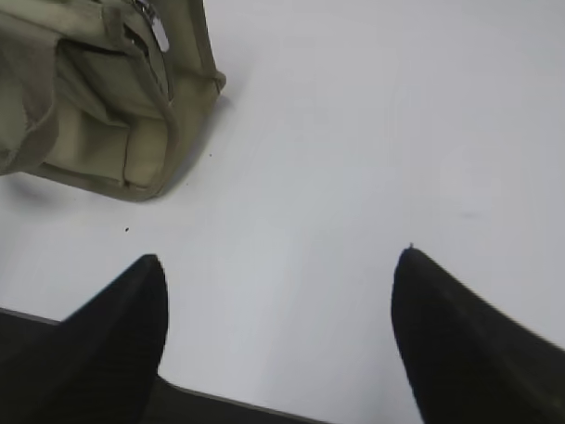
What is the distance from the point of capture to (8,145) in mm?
360

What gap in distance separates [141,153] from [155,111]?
0.049 metres

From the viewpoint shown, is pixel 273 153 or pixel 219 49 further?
pixel 219 49

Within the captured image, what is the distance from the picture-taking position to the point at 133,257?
1.201 feet

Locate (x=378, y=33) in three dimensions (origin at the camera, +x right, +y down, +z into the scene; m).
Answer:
(0.111, -0.206, 0.521)

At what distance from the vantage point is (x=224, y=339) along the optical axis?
1.092 feet

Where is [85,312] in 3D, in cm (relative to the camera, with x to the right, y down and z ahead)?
(-3.8, 1.9, 9.0)

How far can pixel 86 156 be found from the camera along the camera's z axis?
362 mm

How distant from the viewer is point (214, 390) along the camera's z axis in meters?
0.315

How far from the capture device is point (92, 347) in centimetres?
7.9

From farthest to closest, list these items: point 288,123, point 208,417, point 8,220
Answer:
point 288,123 > point 8,220 > point 208,417

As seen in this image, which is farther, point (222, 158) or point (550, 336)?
point (222, 158)

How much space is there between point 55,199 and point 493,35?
0.497 m

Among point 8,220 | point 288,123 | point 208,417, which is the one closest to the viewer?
point 208,417

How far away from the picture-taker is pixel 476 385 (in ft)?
0.251

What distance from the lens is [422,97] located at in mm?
468

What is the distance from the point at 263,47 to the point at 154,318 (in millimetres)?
445

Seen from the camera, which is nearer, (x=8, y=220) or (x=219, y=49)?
(x=8, y=220)

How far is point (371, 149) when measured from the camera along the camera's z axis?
430 millimetres

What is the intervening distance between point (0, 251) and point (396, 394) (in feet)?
1.045

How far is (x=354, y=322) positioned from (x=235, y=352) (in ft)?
0.295

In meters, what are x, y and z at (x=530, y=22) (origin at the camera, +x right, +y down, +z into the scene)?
(0.296, -0.226, 0.537)

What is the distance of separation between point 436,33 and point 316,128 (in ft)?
0.682
